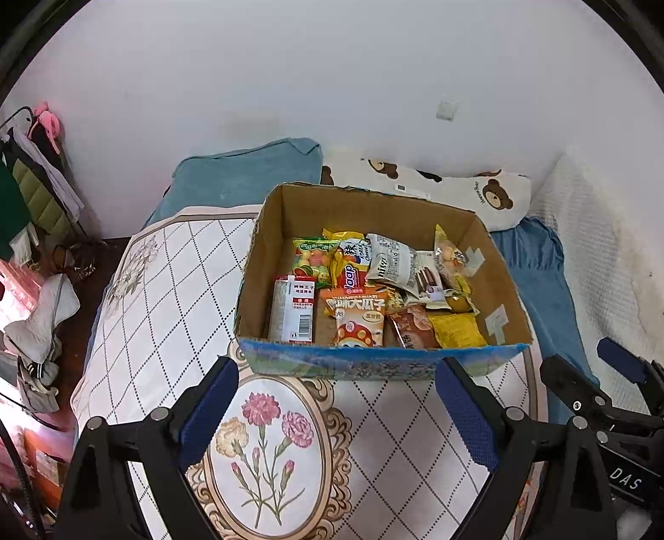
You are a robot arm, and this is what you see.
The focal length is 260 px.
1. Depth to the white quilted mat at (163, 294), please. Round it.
0.32 m
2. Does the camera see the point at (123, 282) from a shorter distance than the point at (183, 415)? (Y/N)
N
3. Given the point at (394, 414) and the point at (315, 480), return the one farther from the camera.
The point at (394, 414)
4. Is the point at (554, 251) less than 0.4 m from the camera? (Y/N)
N
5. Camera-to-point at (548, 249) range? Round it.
0.89 m
